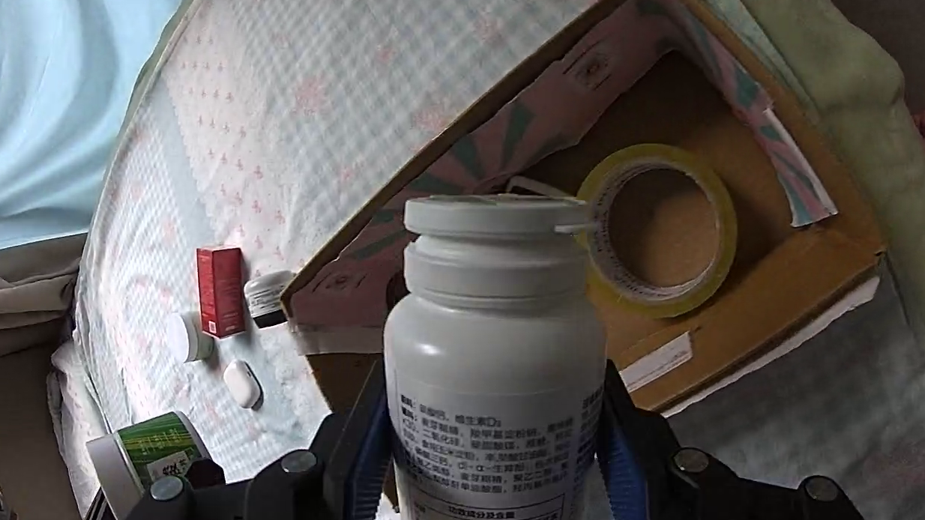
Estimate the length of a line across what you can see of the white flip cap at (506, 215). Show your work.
Actual span ≈ 3.5 cm
Opposite edges: (405, 215), (588, 215)
Apparent span = 588 - 405 = 183 px
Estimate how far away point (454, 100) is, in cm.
33.9
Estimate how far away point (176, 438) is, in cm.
15.1
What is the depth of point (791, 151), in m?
0.173
